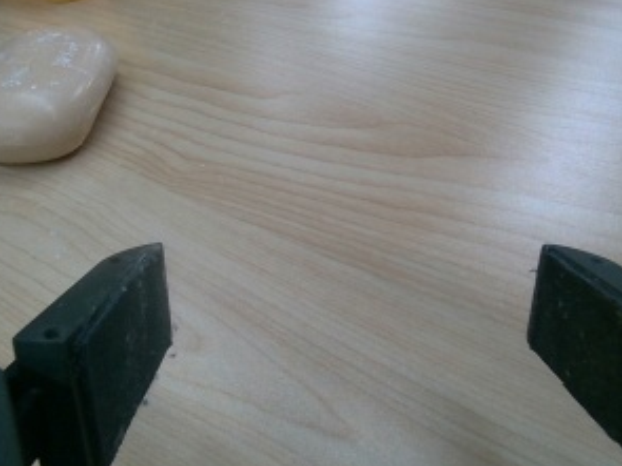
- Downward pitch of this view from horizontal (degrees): 47 degrees
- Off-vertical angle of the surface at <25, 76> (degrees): 86 degrees
